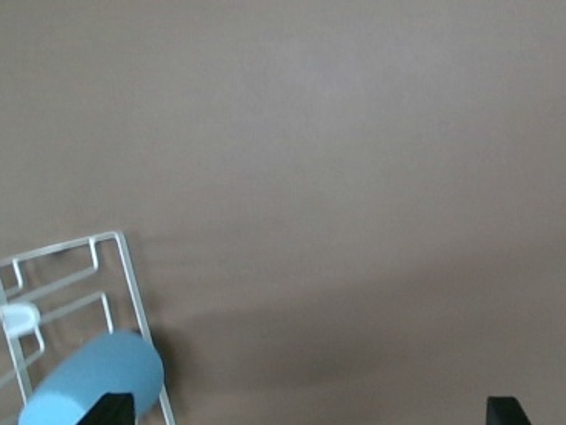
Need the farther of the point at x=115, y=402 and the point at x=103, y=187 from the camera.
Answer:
the point at x=103, y=187
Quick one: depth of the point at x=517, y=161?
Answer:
0.517m
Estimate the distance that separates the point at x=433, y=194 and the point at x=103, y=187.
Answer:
0.306m
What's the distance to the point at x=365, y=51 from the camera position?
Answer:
0.526m
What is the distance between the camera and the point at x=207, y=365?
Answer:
0.579m
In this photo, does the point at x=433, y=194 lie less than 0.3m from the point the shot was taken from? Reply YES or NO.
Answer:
NO
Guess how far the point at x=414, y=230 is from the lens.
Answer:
0.537m
